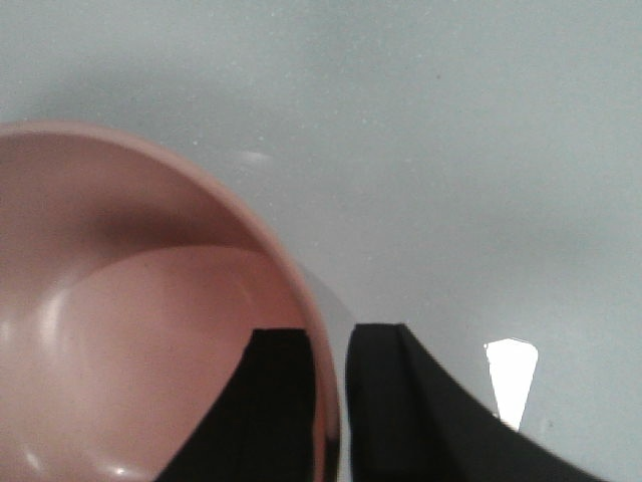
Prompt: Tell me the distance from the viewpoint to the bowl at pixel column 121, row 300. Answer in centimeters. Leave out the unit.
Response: 16.5

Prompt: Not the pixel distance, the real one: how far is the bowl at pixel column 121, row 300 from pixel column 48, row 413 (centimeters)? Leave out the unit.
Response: 4.0

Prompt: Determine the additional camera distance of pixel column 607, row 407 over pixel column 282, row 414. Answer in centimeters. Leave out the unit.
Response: 7.2

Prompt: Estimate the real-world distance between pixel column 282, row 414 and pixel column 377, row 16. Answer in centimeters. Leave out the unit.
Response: 12.4

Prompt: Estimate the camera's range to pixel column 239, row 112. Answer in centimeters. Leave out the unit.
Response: 16.2

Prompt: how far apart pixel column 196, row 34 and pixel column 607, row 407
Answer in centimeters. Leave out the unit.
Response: 17.4

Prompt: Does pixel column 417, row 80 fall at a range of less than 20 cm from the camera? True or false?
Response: True

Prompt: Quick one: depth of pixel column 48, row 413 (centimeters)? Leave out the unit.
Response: 15.7

